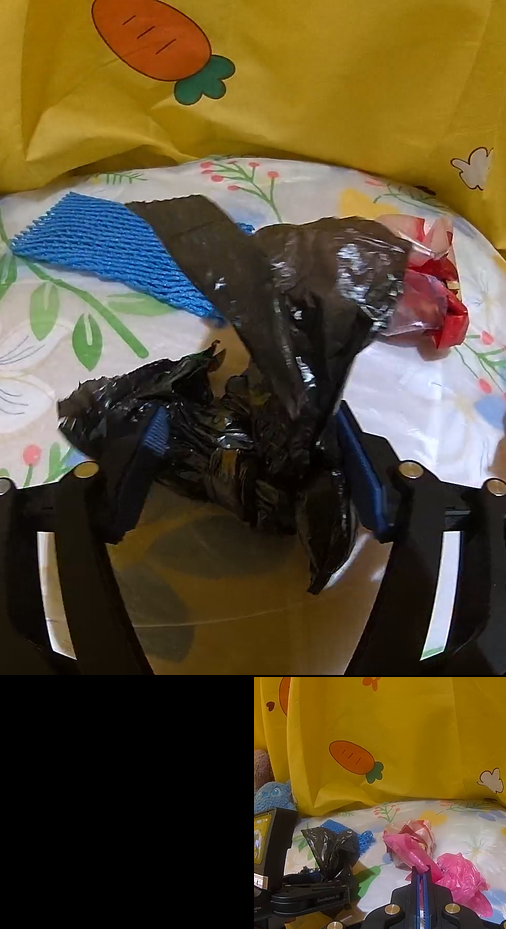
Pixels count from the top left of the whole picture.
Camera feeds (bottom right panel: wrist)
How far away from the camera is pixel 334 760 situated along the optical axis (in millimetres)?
500

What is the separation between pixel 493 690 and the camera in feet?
0.965

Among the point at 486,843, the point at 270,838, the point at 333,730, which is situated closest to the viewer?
the point at 270,838

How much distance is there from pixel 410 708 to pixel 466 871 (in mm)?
324

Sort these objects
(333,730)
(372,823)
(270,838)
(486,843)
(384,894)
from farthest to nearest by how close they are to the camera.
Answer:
(333,730) → (372,823) → (486,843) → (384,894) → (270,838)

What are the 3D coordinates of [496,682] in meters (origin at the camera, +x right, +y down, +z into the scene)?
(0.233, -0.284, 0.292)

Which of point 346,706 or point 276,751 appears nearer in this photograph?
point 346,706

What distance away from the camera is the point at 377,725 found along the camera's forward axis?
43.2cm

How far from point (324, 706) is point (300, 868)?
15.52 inches

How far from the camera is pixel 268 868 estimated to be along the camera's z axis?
0.134 metres

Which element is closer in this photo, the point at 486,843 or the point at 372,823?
the point at 486,843

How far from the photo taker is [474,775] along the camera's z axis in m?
0.334

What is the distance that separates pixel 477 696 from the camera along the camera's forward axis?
0.906 ft

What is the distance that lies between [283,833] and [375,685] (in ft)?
1.292

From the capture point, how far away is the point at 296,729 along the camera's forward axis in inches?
15.56

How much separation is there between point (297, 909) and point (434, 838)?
259mm

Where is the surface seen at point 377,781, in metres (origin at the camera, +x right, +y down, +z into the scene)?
(-0.006, -0.059, 0.503)

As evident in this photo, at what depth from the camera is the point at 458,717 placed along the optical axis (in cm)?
28.8

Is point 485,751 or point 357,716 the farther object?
point 357,716

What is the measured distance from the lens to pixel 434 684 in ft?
0.923

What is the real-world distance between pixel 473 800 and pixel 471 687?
0.259 m

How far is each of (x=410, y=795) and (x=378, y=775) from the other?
102mm

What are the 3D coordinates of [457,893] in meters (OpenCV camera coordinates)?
(0.056, 0.067, 0.117)
